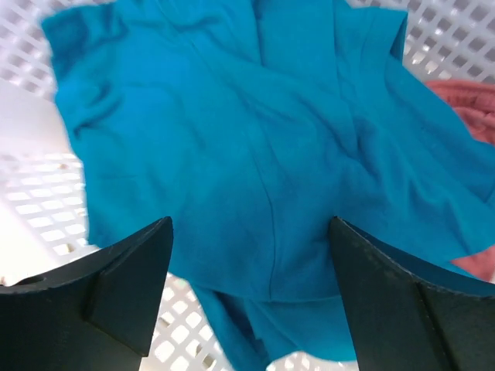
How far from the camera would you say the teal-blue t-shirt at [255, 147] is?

Roughly 17.6 cm

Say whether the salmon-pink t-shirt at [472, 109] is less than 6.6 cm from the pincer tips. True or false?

False

